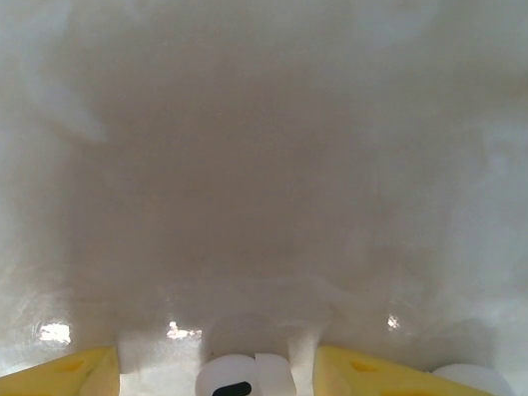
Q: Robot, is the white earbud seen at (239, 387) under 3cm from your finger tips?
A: yes
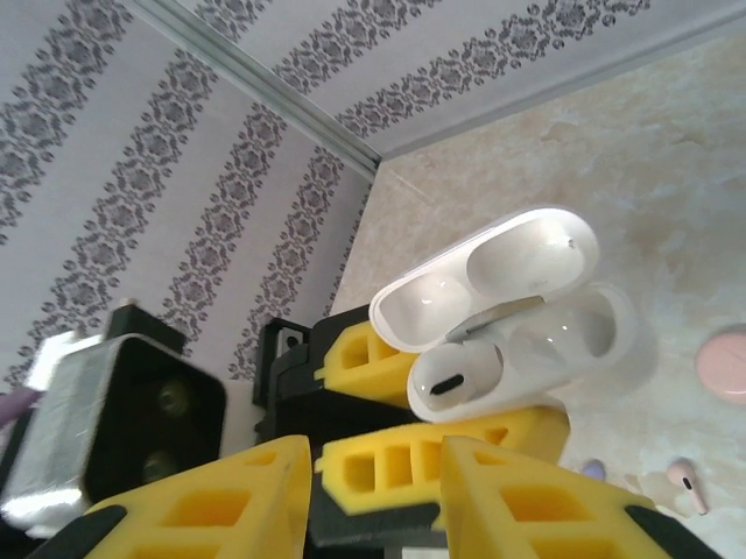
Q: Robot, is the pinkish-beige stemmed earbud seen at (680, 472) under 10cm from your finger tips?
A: no
